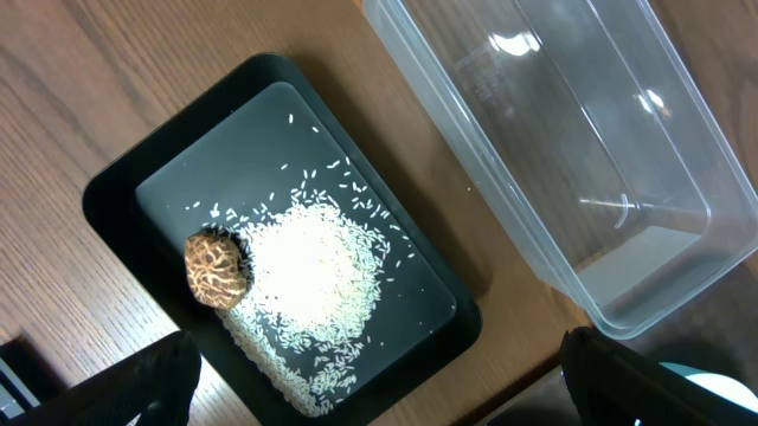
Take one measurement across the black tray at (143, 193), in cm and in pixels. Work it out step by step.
Actual span: about 28.5 cm
Edges: (173, 118), (391, 404)
Apparent span = sqrt((391 - 173)^2 + (404 - 118)^2) = 360 px
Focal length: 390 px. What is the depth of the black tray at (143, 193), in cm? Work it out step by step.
Distance = focal length * actual span / apparent span = 390 * 28.5 / 360 = 30.9 cm
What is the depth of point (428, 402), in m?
0.341
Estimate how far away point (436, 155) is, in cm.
32.7
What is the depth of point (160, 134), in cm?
29.0
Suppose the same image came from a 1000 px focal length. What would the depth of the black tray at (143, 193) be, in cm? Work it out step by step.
Distance = focal length * actual span / apparent span = 1000 * 28.5 / 360 = 79.2 cm
